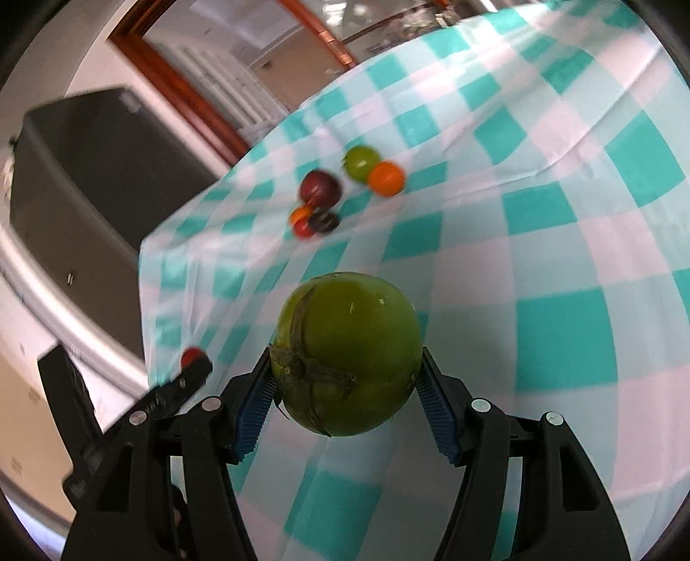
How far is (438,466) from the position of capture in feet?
0.326

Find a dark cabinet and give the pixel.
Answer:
[99, 173]

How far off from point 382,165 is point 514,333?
24.6cm

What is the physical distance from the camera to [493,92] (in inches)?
8.92

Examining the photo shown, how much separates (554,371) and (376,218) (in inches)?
9.24

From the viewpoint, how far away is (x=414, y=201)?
0.264 m

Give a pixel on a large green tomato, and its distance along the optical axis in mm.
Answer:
[349,354], 91 mm

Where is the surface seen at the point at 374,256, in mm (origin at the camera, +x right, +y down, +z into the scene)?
(25, -28, 242)

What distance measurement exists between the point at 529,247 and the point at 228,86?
8.218ft

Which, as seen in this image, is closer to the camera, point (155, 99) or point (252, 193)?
point (252, 193)

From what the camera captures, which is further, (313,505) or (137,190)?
(137,190)

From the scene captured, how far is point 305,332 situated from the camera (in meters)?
0.095

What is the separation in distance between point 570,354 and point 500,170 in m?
0.185

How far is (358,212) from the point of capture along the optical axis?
32.3 cm

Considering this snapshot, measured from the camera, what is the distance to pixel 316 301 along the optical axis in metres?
0.098

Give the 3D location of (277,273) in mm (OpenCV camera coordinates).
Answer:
(-94, -19, 352)

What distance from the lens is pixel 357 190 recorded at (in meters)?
0.378

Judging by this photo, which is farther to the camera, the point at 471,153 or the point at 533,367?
the point at 471,153

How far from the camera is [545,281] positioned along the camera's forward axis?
122 mm
